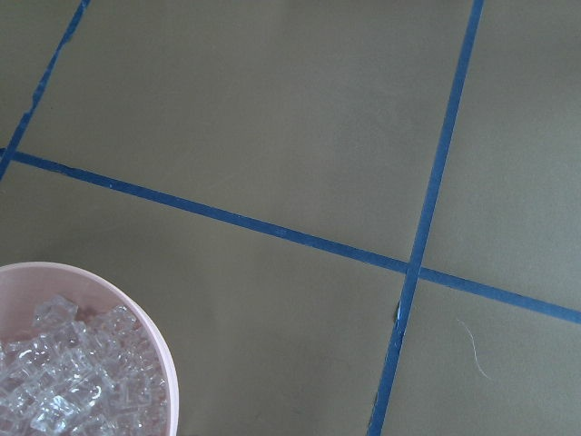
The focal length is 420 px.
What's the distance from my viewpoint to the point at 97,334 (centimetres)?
It's 32.1 cm away.
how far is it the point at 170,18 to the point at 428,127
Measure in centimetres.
Approximately 28.9 cm.
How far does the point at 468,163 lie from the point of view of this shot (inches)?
The camera is 15.1 in from the point at 468,163.
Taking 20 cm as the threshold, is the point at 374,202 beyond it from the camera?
yes
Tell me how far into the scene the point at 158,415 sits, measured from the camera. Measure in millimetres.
307 mm, roughly.
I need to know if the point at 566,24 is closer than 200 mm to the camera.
no
